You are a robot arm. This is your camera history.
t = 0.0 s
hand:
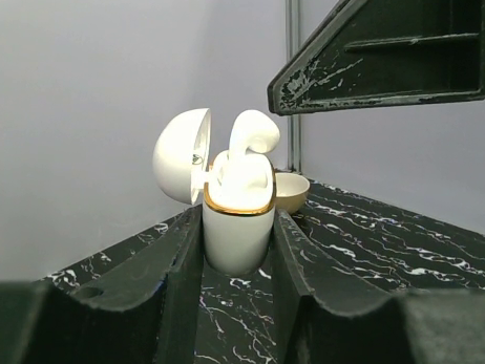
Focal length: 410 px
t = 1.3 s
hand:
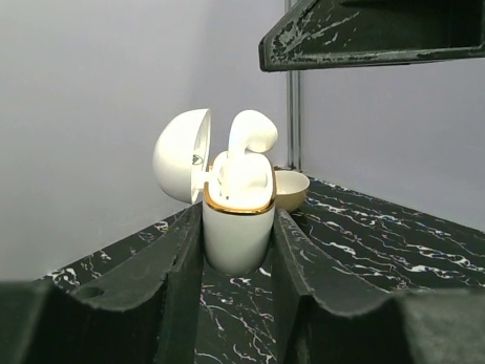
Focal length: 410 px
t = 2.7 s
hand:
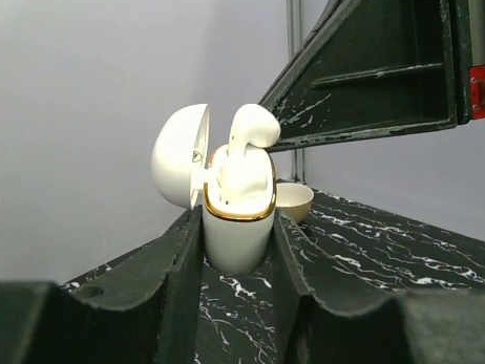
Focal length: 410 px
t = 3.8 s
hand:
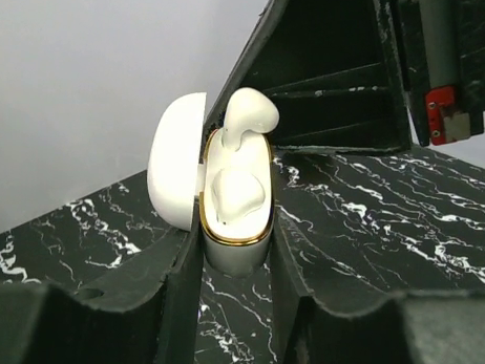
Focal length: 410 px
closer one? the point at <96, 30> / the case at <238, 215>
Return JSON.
{"answer": "case at <238, 215>"}
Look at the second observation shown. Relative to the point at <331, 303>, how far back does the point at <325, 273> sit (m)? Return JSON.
{"answer_m": 0.021}
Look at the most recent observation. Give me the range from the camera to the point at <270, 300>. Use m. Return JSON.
{"answer_m": 0.526}
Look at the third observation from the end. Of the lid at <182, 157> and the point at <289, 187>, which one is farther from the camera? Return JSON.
{"answer": "point at <289, 187>"}
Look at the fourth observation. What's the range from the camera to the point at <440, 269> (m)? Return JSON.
{"answer_m": 0.556}
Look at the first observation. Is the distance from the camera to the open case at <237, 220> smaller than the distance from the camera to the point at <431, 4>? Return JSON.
{"answer": true}
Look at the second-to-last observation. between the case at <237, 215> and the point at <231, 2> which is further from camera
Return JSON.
{"answer": "point at <231, 2>"}
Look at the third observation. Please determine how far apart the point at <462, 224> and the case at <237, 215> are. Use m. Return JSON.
{"answer_m": 0.818}
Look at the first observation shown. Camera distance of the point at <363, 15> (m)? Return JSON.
{"answer_m": 0.154}
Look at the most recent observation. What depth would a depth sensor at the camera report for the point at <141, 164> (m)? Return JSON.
{"answer_m": 0.788}
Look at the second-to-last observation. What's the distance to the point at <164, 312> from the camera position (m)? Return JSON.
{"answer_m": 0.068}
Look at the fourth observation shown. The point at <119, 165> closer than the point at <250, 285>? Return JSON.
{"answer": false}
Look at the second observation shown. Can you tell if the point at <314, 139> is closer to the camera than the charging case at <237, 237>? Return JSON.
{"answer": false}
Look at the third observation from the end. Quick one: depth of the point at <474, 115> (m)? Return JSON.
{"answer_m": 0.752}
